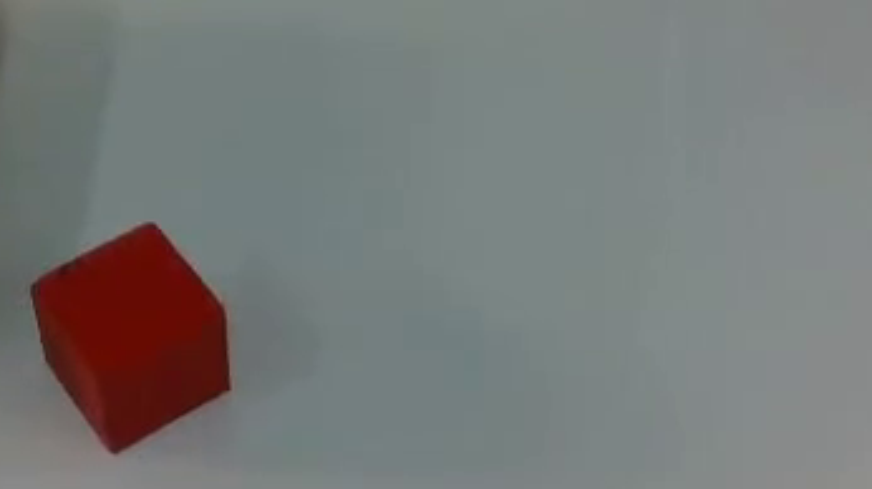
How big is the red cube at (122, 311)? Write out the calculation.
Actual size ≈ 6.5 cm
Opposite edges: (89, 252), (180, 415)
Size in pixels = √((180 - 89)² + (415 - 252)²) = 187 px
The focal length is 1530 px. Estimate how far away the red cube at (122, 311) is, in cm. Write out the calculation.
Depth = focal length · actual size / size in pixels = 1530 · 6.5 / 187 = 53.2 cm
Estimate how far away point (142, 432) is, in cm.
52.9
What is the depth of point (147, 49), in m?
0.661
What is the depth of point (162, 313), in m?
0.507
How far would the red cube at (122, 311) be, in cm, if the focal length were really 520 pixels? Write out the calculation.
Depth = focal length · actual size / size in pixels = 520 · 6.5 / 187 = 18.1 cm
